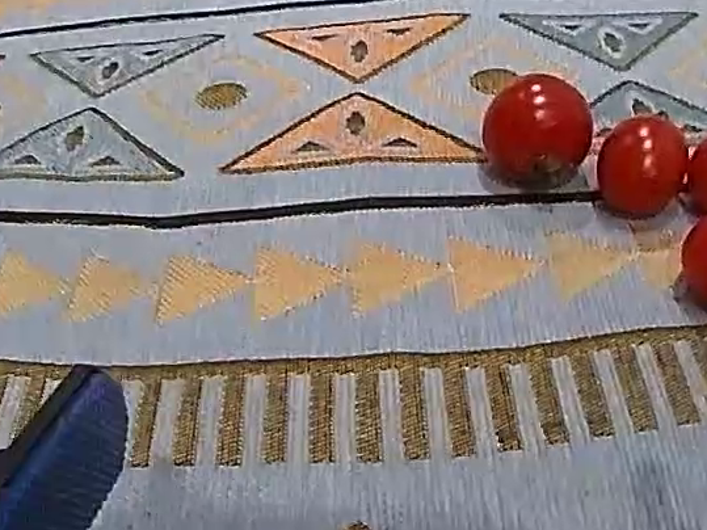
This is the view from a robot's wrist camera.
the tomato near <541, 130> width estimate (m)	0.03
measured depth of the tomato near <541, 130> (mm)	237
